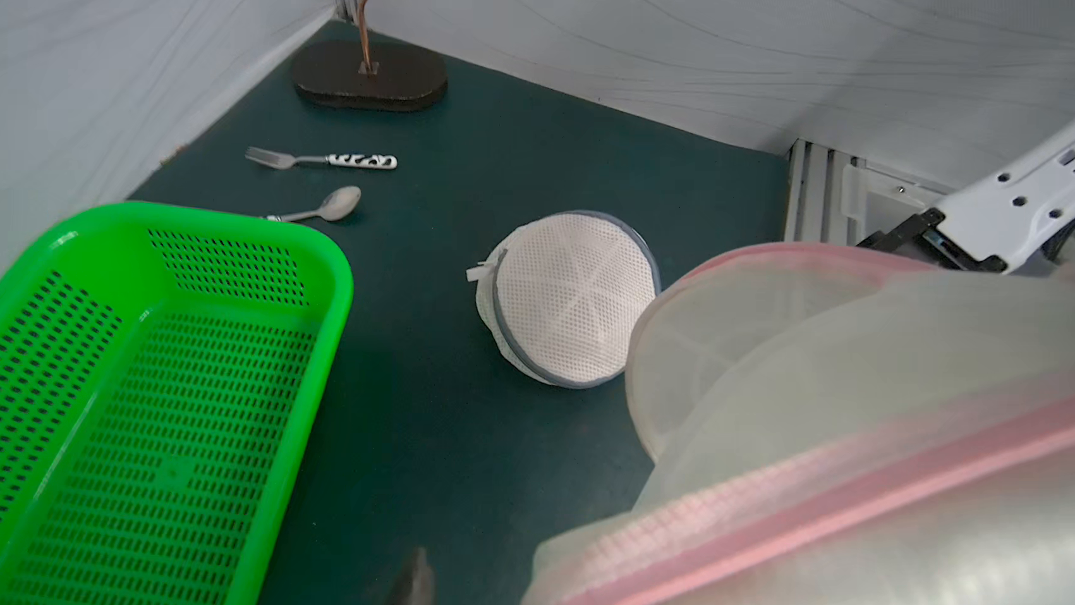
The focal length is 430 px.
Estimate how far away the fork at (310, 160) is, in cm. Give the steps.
True span ≈ 18.3 cm
Edge pixels: (245, 157), (396, 166)
Apparent span = √((396 − 245)² + (166 − 157)²) = 151 px
Depth = focal length × true span / apparent span = 430 × 18.3 / 151 = 52.1 cm
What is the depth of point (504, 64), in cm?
68.6
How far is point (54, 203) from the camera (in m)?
0.456
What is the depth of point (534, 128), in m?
0.577
